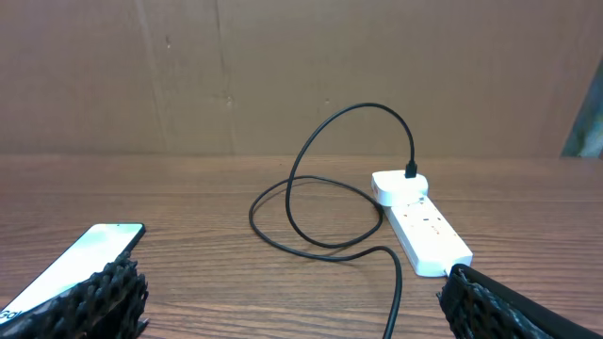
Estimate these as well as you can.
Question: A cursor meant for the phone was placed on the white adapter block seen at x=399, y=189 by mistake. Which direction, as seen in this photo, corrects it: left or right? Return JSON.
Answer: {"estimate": "left"}

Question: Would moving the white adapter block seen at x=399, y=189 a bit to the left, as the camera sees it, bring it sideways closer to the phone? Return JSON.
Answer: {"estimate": "yes"}

